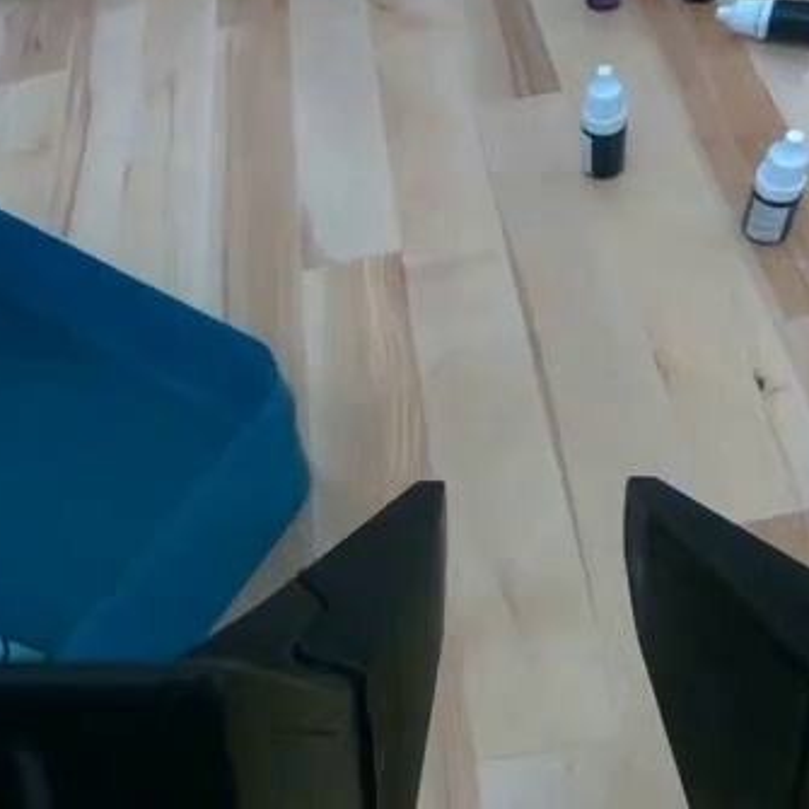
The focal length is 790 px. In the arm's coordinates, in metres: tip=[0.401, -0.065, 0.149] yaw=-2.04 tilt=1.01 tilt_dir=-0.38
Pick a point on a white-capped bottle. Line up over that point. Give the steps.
White-capped bottle: pixel (783, 170)
Spot straight below the gripper: (574, 755)
Gap right in the picture ≈ 0.092 m
Gap up in the picture ≈ 0.181 m
Picture right, in the arm's axes = (cos(yaw), sin(yaw)) = (cos(-2.04), sin(-2.04)) = (-0.452, -0.892)
Picture up, in the arm's axes = (-sin(yaw), cos(yaw)) = (0.892, -0.452)
Move = gap right × picture right + gap up × picture up = 0.092 × (-0.452, -0.892) + 0.181 × (0.892, -0.452) = (0.120, -0.164) m
New position = tip + move = (0.401, -0.065) + (0.120, -0.164) = (0.521, -0.229) m
Length of the move = √(0.120² + (-0.164)²) = 0.203 m
Already lined up (within 0.02 m)? 0.203 ≥ 0.02, so no
